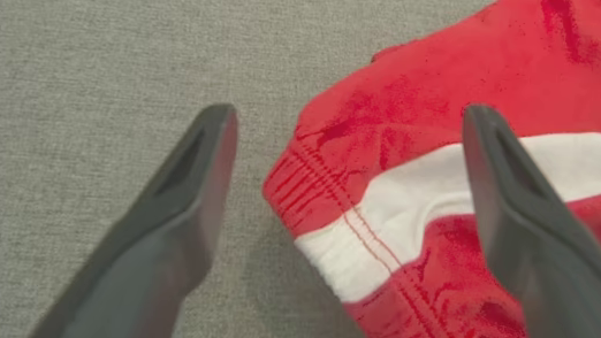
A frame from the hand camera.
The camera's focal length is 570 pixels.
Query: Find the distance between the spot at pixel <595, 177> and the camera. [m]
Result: approx. 0.163 m
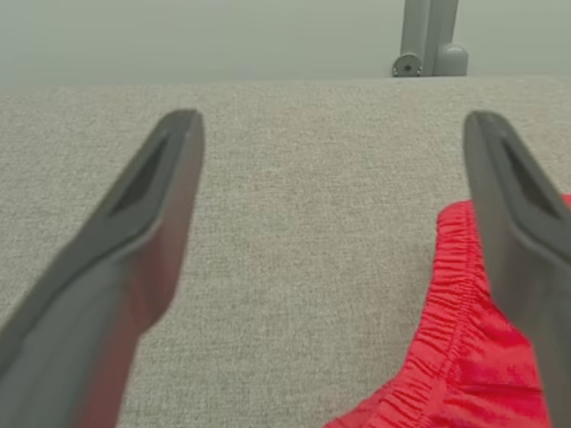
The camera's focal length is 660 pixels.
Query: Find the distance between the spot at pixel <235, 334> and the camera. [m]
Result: approx. 0.292 m
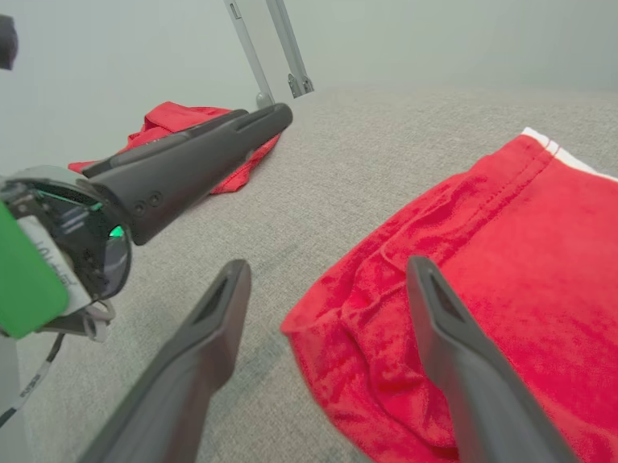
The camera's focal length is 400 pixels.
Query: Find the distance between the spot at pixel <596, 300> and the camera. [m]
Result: approx. 0.122 m
